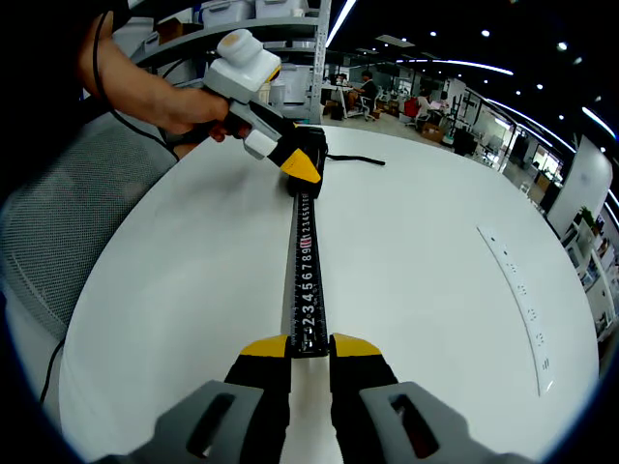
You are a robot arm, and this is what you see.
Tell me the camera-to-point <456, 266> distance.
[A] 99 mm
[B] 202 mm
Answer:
[B]
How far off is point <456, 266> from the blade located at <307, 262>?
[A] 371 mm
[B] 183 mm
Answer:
[B]
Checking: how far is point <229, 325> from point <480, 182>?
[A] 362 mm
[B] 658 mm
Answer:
[B]
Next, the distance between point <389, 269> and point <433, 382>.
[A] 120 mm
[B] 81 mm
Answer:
[A]
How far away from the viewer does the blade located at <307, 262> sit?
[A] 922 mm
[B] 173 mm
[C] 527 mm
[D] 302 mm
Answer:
[B]
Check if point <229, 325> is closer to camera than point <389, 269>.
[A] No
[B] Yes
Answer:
[B]
